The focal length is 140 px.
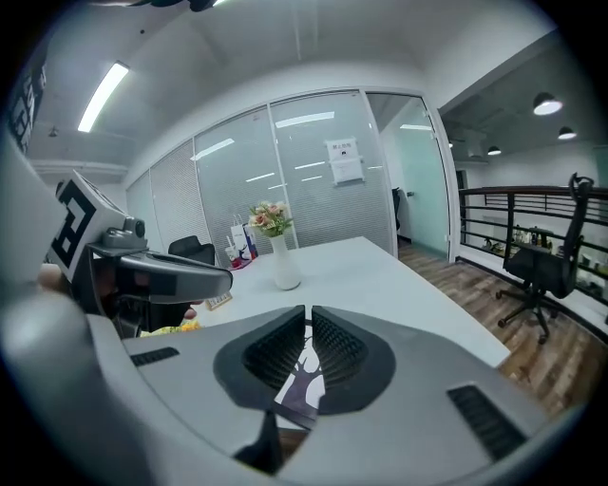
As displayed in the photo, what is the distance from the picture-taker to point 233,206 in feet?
5.155

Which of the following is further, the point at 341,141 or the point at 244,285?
the point at 341,141

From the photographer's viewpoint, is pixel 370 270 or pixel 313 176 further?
pixel 313 176

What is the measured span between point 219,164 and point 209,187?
31.4cm

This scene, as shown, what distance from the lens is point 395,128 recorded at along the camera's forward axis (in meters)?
1.889

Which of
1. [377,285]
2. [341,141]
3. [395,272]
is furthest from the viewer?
[341,141]

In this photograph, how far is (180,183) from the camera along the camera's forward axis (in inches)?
61.98

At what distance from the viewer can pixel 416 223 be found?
218.3 cm

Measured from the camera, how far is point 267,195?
1.518 m

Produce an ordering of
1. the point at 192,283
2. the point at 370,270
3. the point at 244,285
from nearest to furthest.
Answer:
1. the point at 192,283
2. the point at 370,270
3. the point at 244,285

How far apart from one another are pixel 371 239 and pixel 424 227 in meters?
1.301

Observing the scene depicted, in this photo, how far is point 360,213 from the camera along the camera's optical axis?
1.501 meters

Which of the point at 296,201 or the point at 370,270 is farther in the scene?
the point at 296,201

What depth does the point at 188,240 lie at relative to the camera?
1.160m

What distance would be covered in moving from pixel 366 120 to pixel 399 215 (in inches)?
82.33

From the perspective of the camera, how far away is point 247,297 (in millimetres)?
508

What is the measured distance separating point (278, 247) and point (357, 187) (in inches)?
50.61

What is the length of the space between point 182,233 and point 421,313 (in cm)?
256.6

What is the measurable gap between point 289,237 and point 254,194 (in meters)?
0.638

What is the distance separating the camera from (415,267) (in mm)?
1762

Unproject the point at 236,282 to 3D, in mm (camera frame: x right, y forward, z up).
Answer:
(-367, 682, -226)

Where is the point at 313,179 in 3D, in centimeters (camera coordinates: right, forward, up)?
(6.5, 145.7, 62.8)

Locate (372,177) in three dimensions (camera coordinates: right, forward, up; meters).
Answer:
(0.718, 1.412, 0.675)
